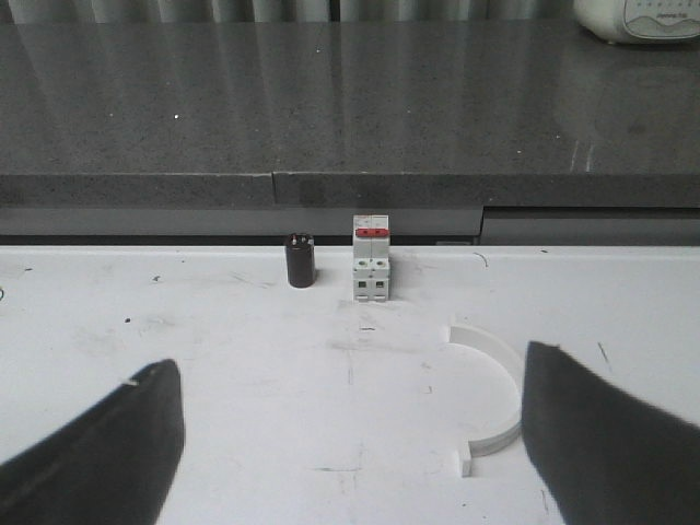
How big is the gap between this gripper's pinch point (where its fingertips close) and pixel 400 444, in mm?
315

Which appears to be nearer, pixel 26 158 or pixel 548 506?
pixel 548 506

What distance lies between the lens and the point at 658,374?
1.498 ft

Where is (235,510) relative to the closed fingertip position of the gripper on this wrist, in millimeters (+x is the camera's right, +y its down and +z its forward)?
(-79, 146, 254)

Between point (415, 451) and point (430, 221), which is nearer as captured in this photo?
point (415, 451)

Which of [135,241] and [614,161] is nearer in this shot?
[614,161]

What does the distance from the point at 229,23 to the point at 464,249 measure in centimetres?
71.7

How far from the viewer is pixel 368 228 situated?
51.3 cm

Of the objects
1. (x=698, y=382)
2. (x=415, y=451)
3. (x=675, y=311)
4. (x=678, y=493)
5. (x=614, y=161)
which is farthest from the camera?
(x=614, y=161)

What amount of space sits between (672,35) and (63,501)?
99.5 cm

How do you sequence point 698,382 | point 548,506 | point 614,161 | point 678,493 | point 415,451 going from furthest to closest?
1. point 614,161
2. point 698,382
3. point 415,451
4. point 548,506
5. point 678,493

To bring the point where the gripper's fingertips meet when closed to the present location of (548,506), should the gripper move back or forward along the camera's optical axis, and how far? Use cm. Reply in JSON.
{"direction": "forward", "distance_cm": 25.2}

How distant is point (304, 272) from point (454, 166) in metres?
0.190

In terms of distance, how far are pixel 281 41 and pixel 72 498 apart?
0.964 metres

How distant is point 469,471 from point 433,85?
1.741 feet

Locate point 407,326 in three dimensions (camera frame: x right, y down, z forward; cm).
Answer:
(5.8, 7.2, 50.9)

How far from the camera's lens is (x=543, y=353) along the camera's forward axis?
0.108 meters

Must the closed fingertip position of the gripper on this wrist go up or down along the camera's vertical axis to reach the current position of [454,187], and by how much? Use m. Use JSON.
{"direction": "up", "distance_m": 0.096}

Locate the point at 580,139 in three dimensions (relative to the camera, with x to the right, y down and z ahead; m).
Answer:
(0.258, -0.122, 0.600)

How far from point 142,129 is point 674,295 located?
0.610 m

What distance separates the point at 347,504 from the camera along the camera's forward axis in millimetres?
372

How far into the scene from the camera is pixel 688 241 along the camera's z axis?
1.964ft

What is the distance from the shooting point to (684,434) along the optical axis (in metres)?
0.080

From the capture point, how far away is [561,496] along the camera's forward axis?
101 mm

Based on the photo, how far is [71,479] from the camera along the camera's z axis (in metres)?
0.073

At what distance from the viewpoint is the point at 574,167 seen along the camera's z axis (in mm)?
549

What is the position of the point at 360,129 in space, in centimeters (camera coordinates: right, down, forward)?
(1.6, -14.3, 64.0)
